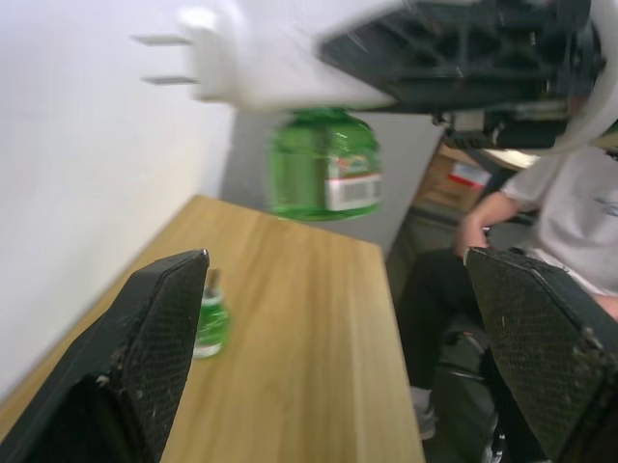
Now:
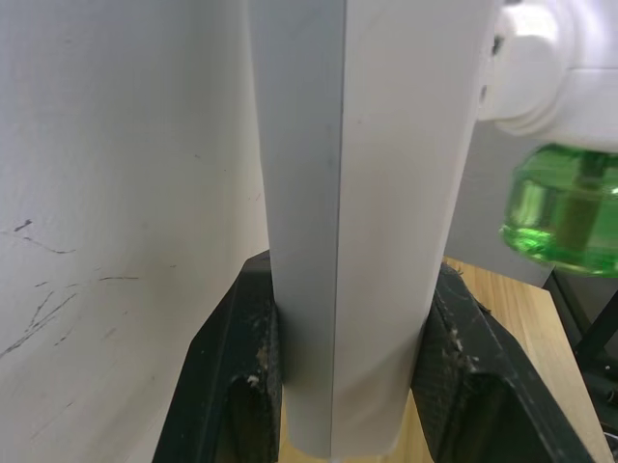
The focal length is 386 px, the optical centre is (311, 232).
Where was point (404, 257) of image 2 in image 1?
out of view
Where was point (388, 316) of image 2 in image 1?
out of view
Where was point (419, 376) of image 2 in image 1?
on the gripper
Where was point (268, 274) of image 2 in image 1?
on the gripper
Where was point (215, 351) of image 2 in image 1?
on the gripper
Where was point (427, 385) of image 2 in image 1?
on the gripper
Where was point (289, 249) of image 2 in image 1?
out of view
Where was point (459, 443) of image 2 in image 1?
on the gripper
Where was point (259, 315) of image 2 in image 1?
on the gripper
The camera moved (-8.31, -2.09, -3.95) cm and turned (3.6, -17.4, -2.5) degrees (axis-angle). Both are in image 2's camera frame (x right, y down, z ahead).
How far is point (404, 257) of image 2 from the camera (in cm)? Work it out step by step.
In image 1: out of view, so can't triangulate
Depth by eye: about 6.1 cm
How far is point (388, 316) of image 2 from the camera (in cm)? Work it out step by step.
In image 1: out of view, so can't triangulate
Depth by eye: about 6.5 cm
